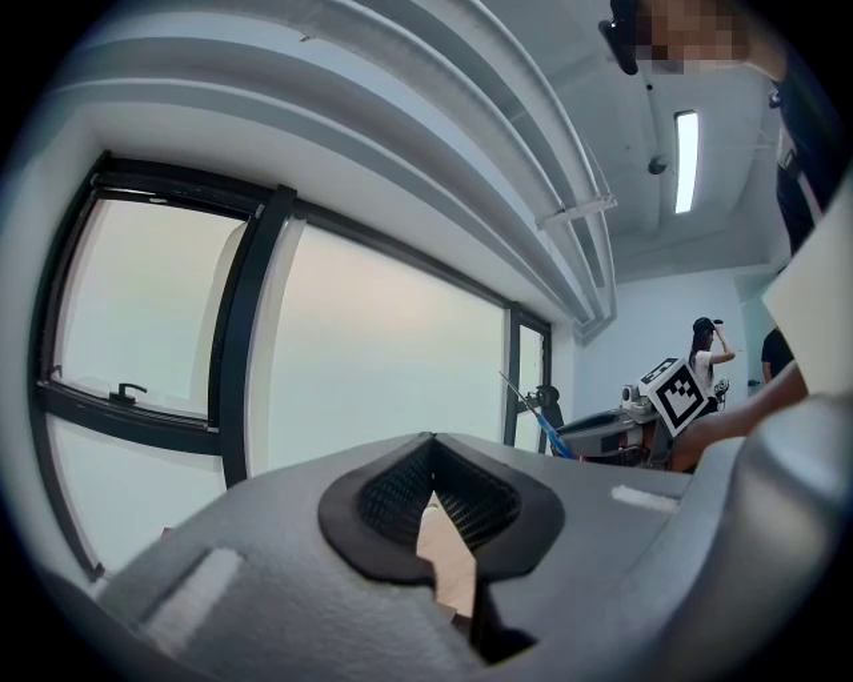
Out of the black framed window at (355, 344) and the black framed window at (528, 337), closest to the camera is the black framed window at (355, 344).
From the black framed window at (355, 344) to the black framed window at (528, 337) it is 161.7 cm.
